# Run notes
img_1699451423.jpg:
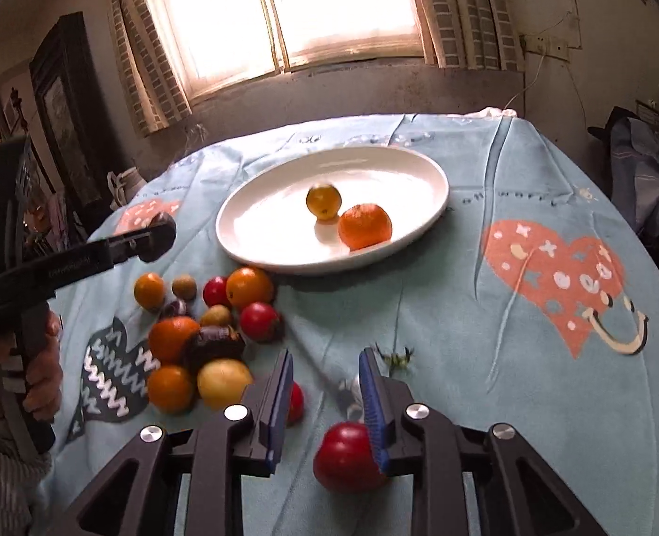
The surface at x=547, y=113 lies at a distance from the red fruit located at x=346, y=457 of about 1254 millimetres.
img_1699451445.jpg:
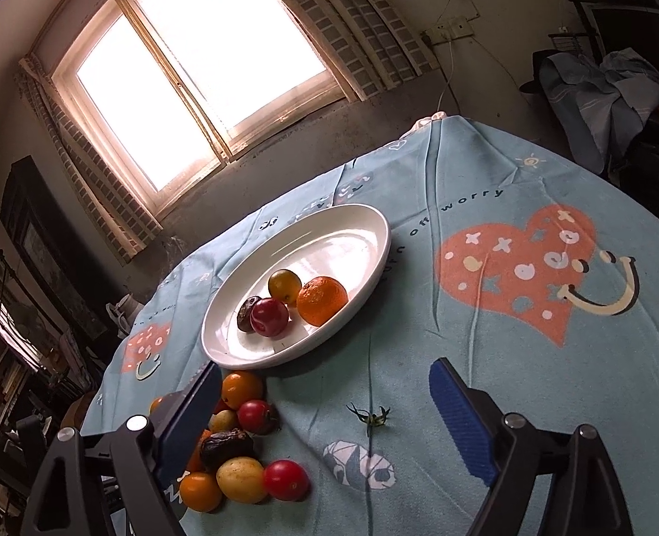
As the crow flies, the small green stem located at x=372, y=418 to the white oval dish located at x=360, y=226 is 238 millimetres.
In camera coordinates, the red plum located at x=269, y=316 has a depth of 274 millimetres.
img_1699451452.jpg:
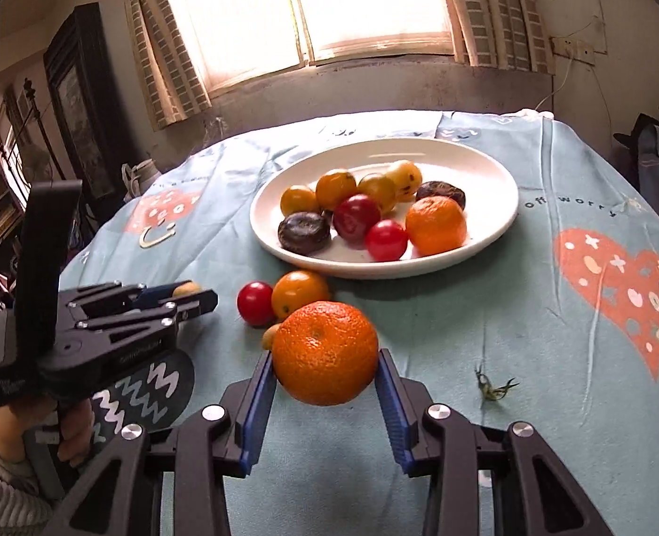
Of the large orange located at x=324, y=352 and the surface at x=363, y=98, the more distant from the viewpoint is the surface at x=363, y=98.
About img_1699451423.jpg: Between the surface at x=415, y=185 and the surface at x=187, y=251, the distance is 287 millimetres.
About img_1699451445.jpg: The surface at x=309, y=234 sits 411 millimetres from the camera.
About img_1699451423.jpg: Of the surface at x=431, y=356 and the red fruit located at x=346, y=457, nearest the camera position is the red fruit located at x=346, y=457.
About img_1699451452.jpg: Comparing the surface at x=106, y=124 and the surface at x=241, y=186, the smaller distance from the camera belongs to the surface at x=241, y=186.
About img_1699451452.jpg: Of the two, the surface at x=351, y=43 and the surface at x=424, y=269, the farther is the surface at x=351, y=43.
